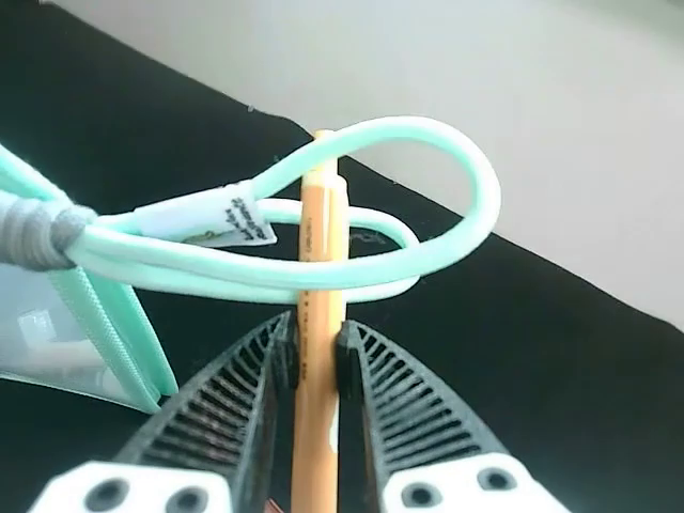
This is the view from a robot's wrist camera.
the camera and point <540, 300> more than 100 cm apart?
nope

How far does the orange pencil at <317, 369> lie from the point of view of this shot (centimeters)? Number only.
13.3

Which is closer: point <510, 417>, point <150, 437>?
point <150, 437>

